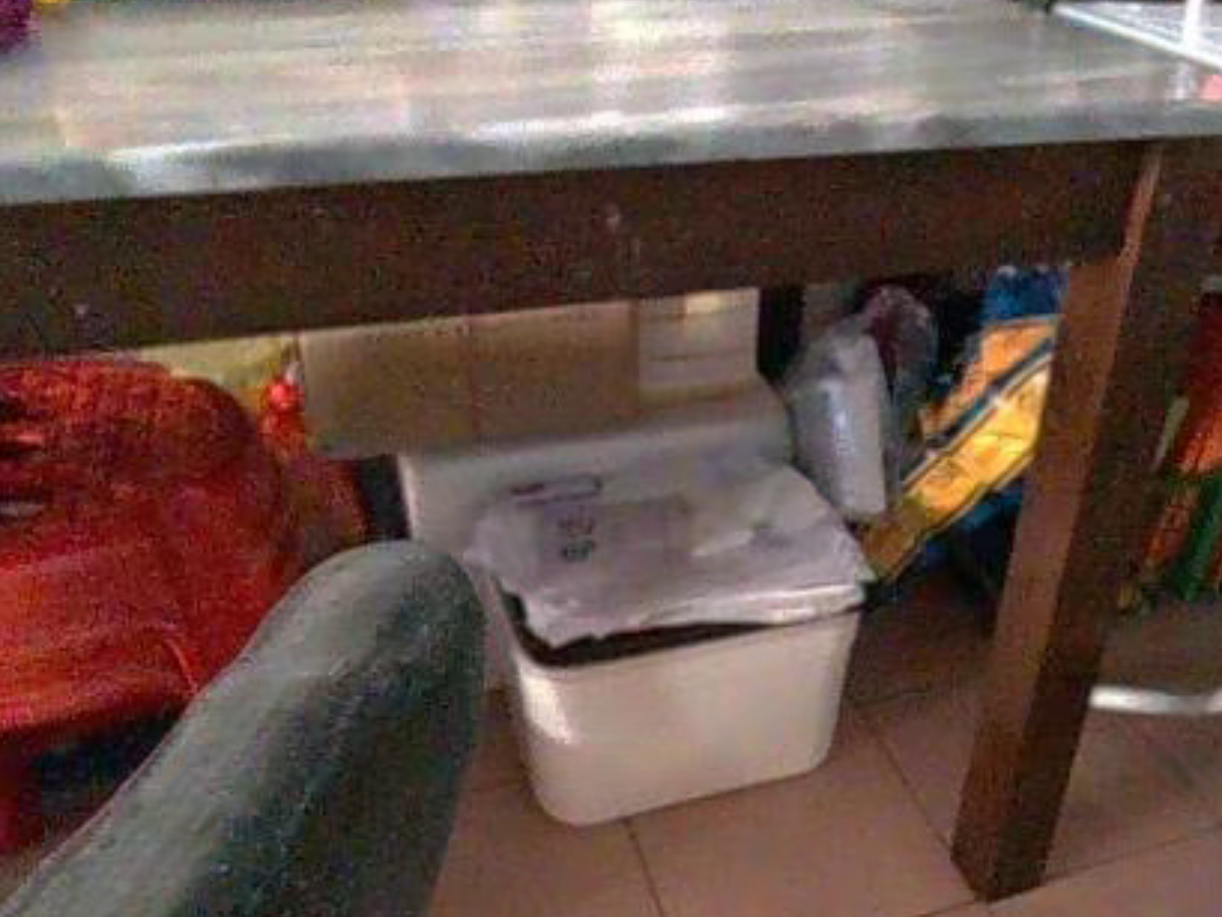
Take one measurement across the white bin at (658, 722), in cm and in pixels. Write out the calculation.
Real size: about 28.6 cm
Edge pixels: (521, 732), (837, 710)
Size in pixels = sqrt((837 - 521)^2 + (732 - 710)^2) = 317 px
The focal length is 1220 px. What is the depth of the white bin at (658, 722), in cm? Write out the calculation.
Distance from the camera = focal length * real size / size in pixels = 1220 * 28.6 / 317 = 110.1 cm
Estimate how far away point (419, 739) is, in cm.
8.3
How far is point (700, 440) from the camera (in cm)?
114.9
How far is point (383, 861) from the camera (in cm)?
7.7
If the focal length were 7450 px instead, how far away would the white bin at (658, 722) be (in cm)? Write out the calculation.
Distance from the camera = focal length * real size / size in pixels = 7450 * 28.6 / 317 = 672.1 cm
